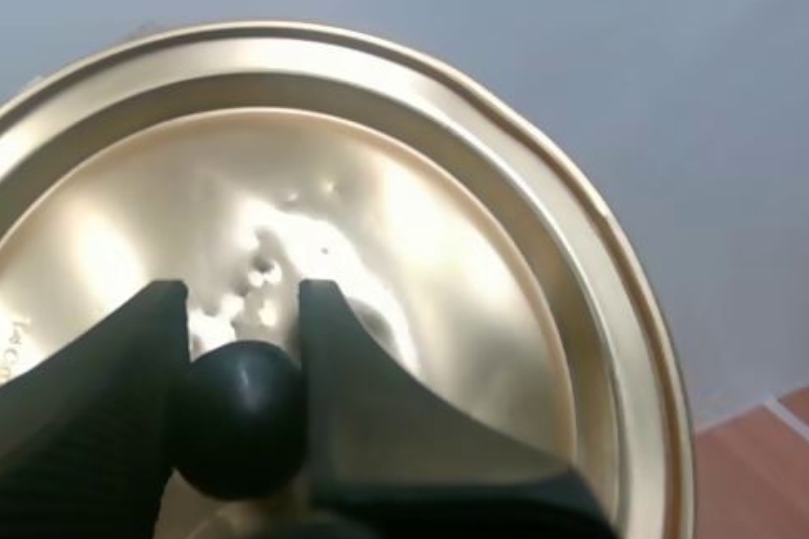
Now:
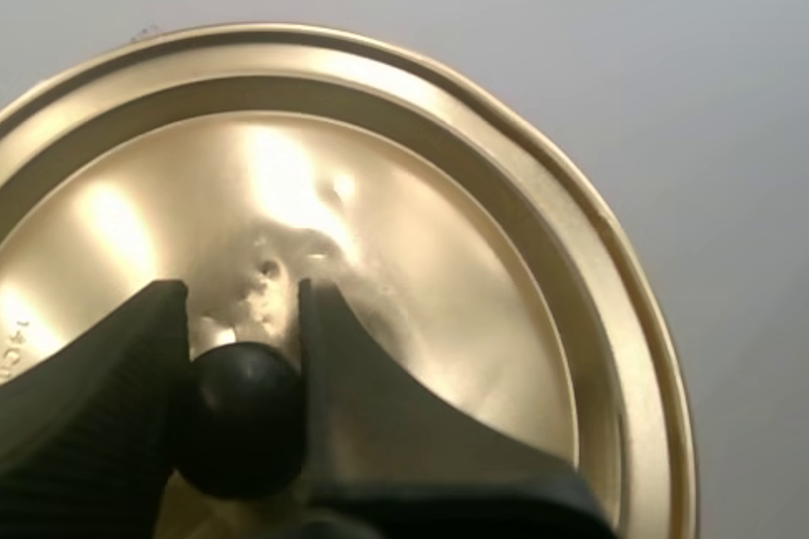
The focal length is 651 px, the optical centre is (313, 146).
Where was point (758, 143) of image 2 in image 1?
out of view
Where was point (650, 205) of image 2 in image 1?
out of view
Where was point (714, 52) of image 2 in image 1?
out of view
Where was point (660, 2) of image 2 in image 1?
out of view
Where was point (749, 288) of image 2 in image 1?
out of view
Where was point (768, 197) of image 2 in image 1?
out of view
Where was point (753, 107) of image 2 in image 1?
out of view
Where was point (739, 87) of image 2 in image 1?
out of view
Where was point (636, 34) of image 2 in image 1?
out of view
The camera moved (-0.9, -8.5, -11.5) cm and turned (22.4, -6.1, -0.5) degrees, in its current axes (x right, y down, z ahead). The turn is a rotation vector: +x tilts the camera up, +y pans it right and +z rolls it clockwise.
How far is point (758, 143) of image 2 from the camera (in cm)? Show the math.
Match in image 1: out of view, so can't triangulate
Depth ≈ 44.5 cm
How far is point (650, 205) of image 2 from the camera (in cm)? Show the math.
Match in image 1: out of view, so can't triangulate
Depth ≈ 43.1 cm
